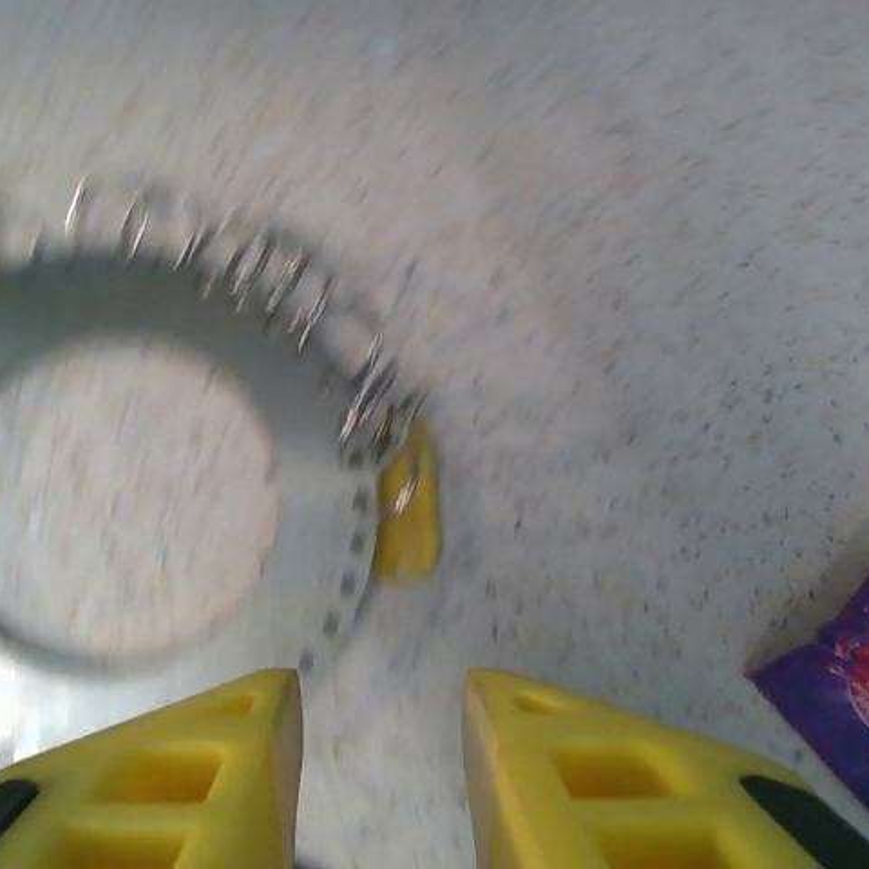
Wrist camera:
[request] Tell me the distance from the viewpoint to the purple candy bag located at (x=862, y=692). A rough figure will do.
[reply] 8 in
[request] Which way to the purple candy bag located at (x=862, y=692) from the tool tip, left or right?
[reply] Right
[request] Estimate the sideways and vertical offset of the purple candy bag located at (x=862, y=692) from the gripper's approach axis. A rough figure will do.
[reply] 5 in to the right, 3 in down
